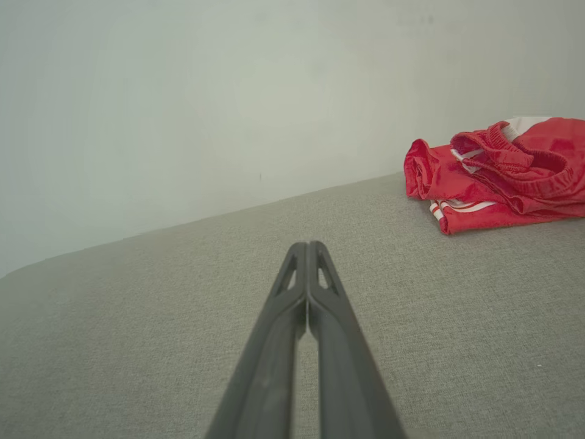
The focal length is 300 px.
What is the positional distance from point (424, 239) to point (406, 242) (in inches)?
0.70

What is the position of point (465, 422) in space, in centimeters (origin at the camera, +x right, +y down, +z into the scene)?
(10.0, 11.7, 15.2)

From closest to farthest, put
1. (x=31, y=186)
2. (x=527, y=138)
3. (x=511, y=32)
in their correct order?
(x=527, y=138) < (x=511, y=32) < (x=31, y=186)

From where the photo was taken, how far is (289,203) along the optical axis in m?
0.471

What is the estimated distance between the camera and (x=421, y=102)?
1.864 ft

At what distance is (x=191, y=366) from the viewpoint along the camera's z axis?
241mm

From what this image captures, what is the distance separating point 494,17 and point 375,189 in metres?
0.391

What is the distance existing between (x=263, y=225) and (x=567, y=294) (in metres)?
0.335

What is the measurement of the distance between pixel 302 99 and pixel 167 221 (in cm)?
42.0

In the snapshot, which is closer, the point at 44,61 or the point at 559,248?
the point at 559,248

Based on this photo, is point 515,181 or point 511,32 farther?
point 511,32

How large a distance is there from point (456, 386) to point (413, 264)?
0.380 feet

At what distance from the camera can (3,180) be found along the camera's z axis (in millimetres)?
726

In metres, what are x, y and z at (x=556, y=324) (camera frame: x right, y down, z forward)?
(0.183, 0.072, 0.180)

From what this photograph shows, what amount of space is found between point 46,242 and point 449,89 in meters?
1.008

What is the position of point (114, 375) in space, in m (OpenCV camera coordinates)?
(-0.155, 0.136, 0.258)

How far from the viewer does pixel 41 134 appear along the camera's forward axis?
66.9 cm

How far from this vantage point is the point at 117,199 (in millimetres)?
719

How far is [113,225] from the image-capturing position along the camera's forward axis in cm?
75.0

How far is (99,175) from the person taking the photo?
698mm

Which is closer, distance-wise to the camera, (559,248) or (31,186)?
(559,248)

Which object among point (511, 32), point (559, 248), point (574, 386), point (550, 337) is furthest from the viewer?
point (511, 32)

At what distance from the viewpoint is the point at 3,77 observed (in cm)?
62.6
